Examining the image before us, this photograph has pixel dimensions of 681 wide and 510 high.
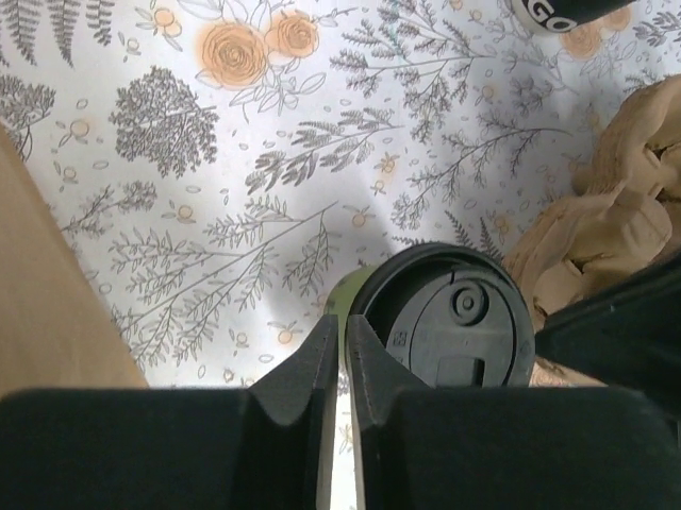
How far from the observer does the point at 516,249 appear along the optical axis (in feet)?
0.910

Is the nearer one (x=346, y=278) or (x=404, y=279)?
(x=404, y=279)

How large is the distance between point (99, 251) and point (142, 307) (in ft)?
0.130

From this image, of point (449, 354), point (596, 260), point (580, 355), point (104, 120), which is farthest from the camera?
point (596, 260)

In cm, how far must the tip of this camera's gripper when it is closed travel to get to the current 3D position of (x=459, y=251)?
6.7

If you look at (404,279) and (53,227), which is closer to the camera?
(404,279)

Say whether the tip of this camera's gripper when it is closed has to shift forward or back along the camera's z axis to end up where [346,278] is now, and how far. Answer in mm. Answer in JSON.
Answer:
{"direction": "forward", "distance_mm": 141}

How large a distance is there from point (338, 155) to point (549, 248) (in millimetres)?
141

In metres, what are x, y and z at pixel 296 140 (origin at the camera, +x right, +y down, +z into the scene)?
(-0.028, -0.072, 0.290)

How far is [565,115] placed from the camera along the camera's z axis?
0.343m

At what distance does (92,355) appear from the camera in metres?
0.245

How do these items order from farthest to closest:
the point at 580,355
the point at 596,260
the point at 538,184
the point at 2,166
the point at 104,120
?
the point at 538,184 > the point at 596,260 > the point at 104,120 > the point at 2,166 > the point at 580,355

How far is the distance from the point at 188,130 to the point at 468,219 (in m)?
0.193

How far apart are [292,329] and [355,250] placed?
66 mm

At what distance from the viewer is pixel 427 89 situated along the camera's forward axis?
313 millimetres

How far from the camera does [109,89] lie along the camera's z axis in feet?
0.861

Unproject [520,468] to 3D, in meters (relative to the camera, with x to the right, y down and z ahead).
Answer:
(0.012, 0.014, 0.030)

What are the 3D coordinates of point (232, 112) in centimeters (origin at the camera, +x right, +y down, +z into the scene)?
(-6.5, -8.7, 28.0)

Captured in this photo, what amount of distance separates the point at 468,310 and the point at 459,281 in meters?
0.013

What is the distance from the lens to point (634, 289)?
7.75 inches

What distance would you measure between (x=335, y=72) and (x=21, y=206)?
0.196 meters

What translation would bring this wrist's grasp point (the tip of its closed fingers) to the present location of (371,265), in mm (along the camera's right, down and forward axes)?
(19, -14, 150)

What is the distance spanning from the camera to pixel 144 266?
0.267 metres

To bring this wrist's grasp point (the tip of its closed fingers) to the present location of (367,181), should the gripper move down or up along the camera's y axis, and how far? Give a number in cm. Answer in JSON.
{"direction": "up", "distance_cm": 6.9}

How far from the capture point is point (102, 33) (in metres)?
0.261

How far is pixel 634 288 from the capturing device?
0.652ft

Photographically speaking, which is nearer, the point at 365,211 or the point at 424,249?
the point at 424,249
